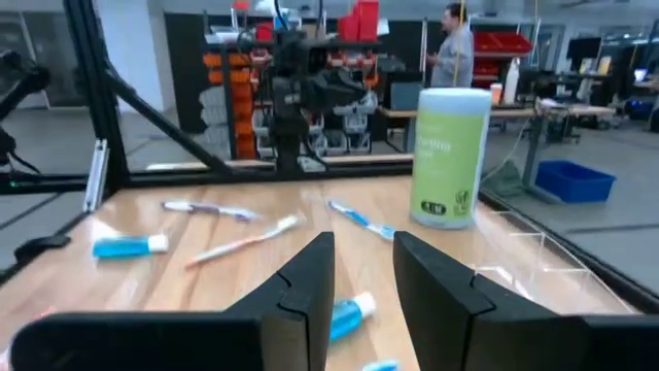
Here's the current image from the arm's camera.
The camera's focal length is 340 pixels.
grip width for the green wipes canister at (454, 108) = 0.100m
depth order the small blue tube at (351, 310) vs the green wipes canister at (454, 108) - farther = The green wipes canister
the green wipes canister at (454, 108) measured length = 0.211m
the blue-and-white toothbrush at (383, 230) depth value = 0.534m
